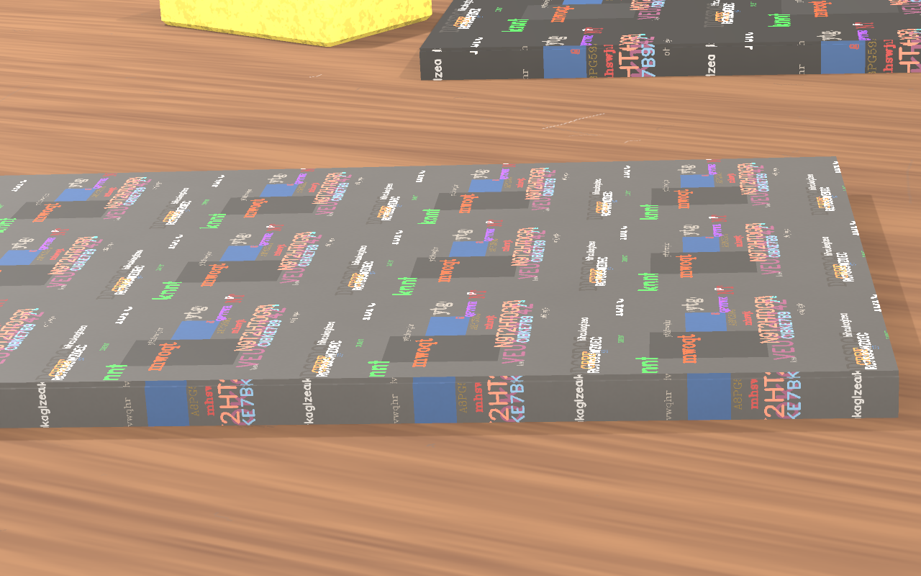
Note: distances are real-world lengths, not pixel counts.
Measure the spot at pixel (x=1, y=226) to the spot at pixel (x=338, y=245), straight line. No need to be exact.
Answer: 9 centimetres.
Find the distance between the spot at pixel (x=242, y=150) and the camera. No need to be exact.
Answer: 66 centimetres.
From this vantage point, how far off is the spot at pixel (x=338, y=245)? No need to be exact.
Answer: 53 centimetres.
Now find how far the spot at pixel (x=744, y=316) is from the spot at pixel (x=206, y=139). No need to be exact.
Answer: 25 centimetres.
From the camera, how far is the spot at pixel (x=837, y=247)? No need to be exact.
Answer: 51 centimetres.
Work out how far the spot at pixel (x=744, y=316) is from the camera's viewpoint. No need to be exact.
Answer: 46 centimetres.
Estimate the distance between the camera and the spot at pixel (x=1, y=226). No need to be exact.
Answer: 56 centimetres.
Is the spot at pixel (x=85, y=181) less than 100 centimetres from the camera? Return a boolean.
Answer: True
